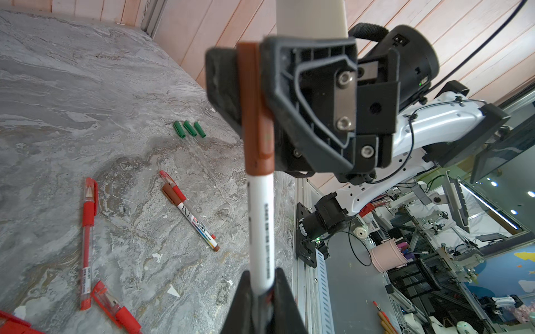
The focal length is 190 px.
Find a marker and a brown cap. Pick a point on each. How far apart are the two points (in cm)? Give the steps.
Marker: pixel (92, 187), depth ~ 24.7 cm
Brown cap: pixel (260, 164), depth ~ 6.5 cm
Gap across the image ~ 22.6 cm
Depth gap = 24.7 - 6.5 = 18.2 cm
Straight-line distance = sqrt(gap across the image**2 + depth gap**2) = sqrt(22.6**2 + 18.2**2) = 29.0 cm
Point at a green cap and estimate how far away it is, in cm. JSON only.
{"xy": [196, 124], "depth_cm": 47.8}
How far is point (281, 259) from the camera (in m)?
0.42
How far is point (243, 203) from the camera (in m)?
0.45
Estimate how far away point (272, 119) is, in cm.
6.6
